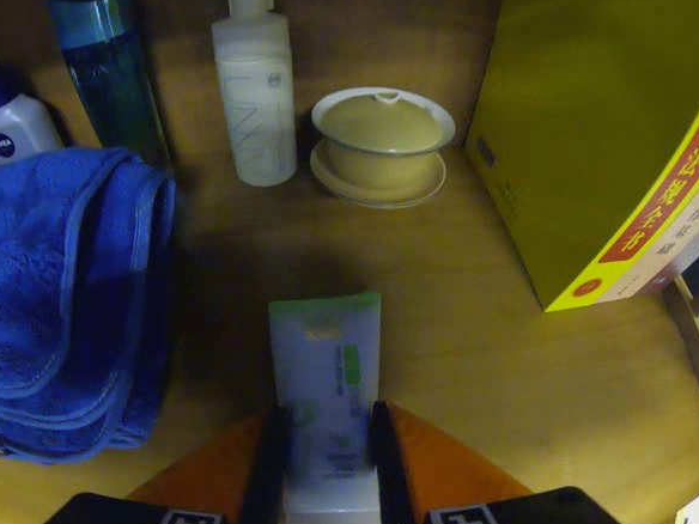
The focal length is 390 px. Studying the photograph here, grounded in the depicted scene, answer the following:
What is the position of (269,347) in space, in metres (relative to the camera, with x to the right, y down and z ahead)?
(-0.040, 0.049, 0.189)

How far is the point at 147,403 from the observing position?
0.472ft

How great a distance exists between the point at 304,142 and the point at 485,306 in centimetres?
19.0

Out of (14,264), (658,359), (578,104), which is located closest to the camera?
(14,264)

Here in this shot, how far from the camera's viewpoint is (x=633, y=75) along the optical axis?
111mm

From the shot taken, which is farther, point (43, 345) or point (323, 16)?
point (323, 16)

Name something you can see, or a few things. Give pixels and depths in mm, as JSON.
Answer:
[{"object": "wooden countertop", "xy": [511, 376], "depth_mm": 183}, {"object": "tall teal bottle", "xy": [110, 73], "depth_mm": 177}, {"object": "yellow book", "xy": [613, 96], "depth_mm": 128}, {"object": "folded blue towel", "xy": [40, 300], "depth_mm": 123}, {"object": "saucer", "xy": [381, 196], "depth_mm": 239}, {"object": "white pump bottle", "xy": [255, 85], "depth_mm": 203}]

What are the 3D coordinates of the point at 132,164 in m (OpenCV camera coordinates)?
(-0.104, -0.054, 0.163)

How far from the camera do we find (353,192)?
0.240 metres

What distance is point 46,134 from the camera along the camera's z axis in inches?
8.21

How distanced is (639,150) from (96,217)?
0.233m

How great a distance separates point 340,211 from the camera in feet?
0.829

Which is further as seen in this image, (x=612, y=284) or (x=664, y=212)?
(x=612, y=284)

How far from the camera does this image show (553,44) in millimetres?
157

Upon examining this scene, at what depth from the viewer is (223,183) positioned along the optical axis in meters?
0.267

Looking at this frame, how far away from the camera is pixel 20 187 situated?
13.9 cm

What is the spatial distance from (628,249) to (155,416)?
0.241m

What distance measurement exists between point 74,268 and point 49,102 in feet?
0.670
